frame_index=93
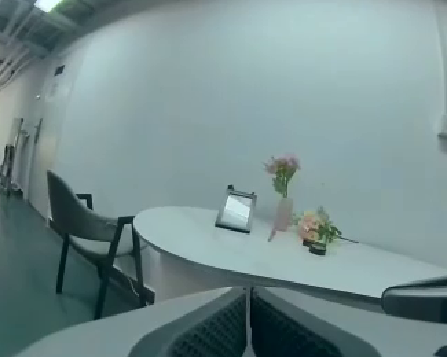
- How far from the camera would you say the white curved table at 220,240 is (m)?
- 0.54 metres or so.
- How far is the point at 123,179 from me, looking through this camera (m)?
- Close to 1.46 metres.
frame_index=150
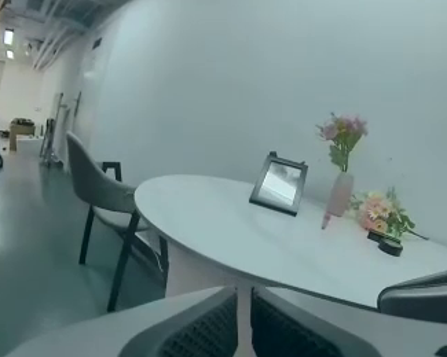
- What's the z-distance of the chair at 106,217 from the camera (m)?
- Around 0.97 metres.
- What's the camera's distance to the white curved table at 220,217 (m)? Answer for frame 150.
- That's 0.35 metres.
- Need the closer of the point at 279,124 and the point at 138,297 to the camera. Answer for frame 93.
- The point at 279,124 is in front.
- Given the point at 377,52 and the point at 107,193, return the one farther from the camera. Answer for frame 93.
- Looks like the point at 107,193.
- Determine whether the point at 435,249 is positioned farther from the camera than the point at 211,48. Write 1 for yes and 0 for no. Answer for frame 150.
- 0
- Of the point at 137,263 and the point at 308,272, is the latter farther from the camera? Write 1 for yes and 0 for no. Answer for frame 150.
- 0
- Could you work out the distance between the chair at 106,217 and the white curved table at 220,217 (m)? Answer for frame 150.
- Estimated: 0.85 metres.
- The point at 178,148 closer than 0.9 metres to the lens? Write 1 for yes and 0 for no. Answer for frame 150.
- 0
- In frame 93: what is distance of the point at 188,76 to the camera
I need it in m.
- 1.28 metres.
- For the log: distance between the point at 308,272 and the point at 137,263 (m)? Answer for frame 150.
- Roughly 1.43 metres in a straight line.
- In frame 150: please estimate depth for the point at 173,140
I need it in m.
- The point at 173,140 sits about 1.25 metres away.
